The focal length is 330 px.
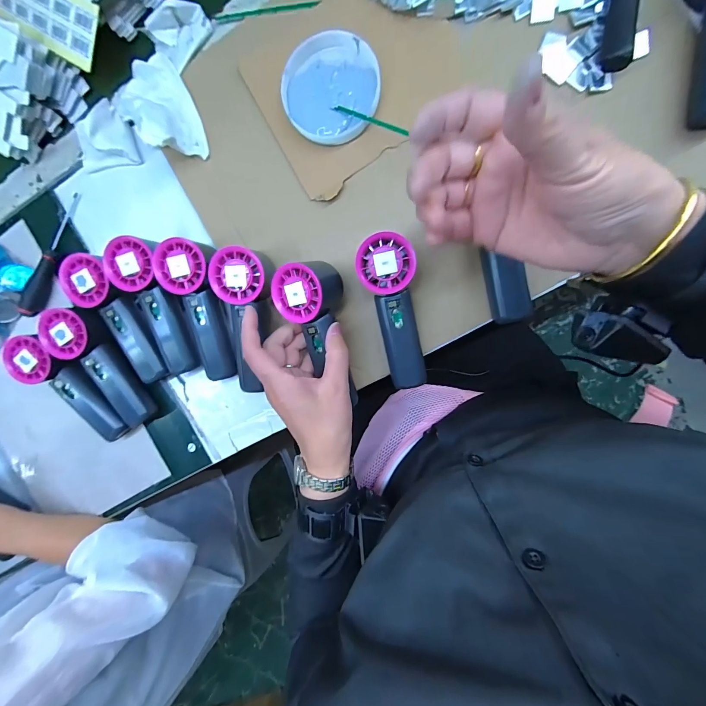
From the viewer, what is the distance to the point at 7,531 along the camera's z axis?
0.432 metres

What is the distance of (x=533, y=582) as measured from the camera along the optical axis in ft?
0.550

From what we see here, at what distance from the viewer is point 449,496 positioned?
23.1cm

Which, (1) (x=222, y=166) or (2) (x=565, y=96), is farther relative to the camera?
(1) (x=222, y=166)

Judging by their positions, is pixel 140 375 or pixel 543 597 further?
pixel 140 375

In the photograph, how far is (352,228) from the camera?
0.396 meters

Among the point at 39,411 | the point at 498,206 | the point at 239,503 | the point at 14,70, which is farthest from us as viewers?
the point at 239,503

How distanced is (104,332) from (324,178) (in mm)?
306

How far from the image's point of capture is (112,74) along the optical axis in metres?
0.399

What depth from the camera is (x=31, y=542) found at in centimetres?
45.5

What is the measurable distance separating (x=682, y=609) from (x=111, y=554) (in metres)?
0.525

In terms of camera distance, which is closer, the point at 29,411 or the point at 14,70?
the point at 14,70

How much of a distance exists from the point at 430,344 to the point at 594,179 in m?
0.232

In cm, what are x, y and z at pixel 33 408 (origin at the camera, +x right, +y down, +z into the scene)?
(-43.4, 7.6, 45.0)

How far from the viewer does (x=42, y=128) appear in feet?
1.319

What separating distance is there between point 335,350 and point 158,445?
0.290m

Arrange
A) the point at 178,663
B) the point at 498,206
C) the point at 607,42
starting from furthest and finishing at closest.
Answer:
the point at 178,663 > the point at 607,42 > the point at 498,206

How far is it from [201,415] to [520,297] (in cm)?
38.8

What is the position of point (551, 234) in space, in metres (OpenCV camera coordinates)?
(0.123, -0.074, 0.206)

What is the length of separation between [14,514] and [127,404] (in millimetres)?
244

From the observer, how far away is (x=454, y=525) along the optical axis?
214 mm

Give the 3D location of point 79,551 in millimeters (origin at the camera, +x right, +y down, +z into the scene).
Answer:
(-338, 245, 410)

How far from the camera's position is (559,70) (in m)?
0.322
